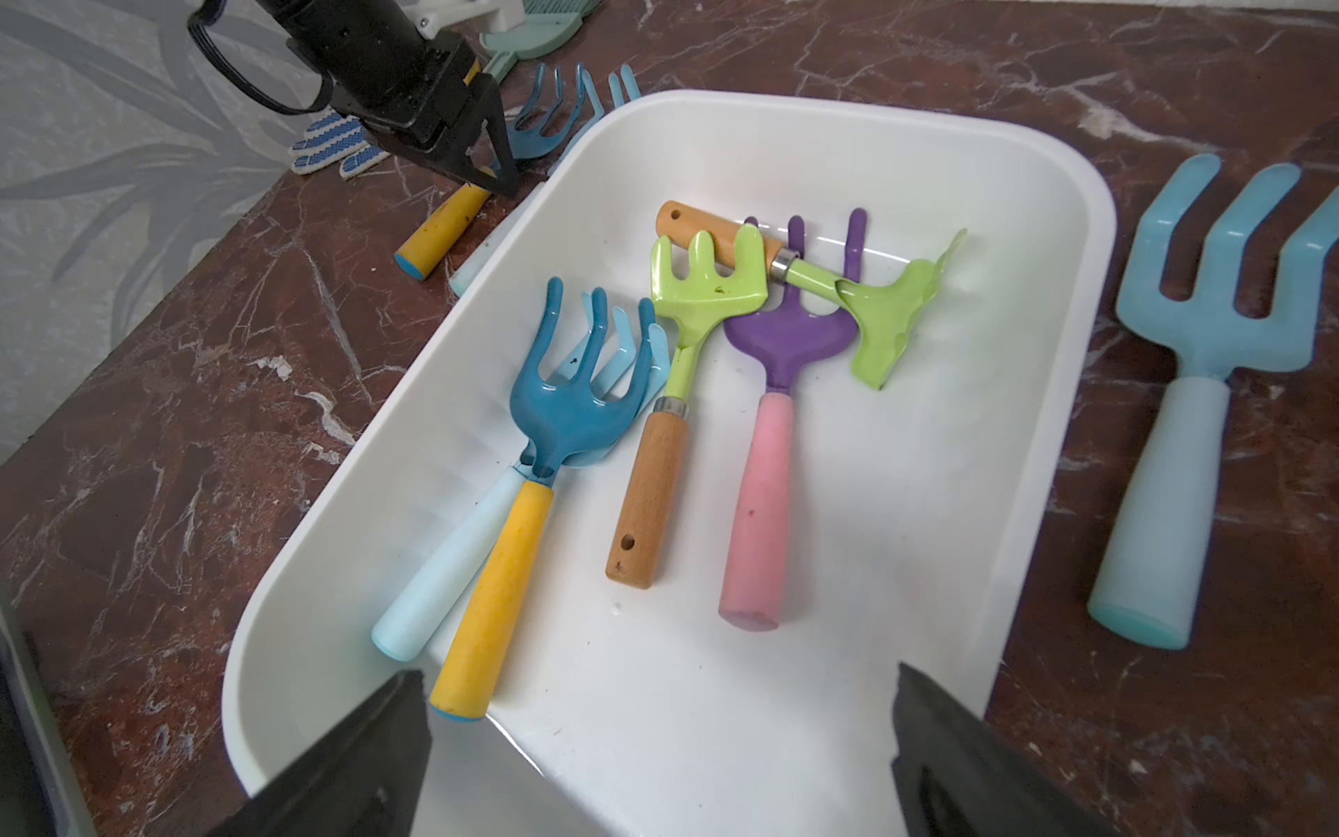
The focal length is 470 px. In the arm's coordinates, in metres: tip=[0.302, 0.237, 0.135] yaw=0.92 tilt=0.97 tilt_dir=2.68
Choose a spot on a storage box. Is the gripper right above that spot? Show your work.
Storage box: at (834, 508)
Where the gripper would land: (733, 687)
Gap right in the image: about 0.052 m
Gap up in the image: about 0.070 m
Image right, in the arm's axes = (cos(yaw), sin(yaw)) = (cos(0.92), sin(0.92)) = (0.606, 0.796)
Image up, in the arm's axes = (-sin(yaw), cos(yaw)) = (-0.796, 0.606)
Move = gap right * image right + gap up * image up = 0.052 * (0.606, 0.796) + 0.070 * (-0.796, 0.606) = (-0.024, 0.084) m
New position = tip + move = (0.302, 0.237) + (-0.024, 0.084) = (0.278, 0.321) m
Length of the move = sqrt((-0.024)^2 + 0.084^2) = 0.087 m
Lined up (within 0.02 m)? 0.087 >= 0.02, so no
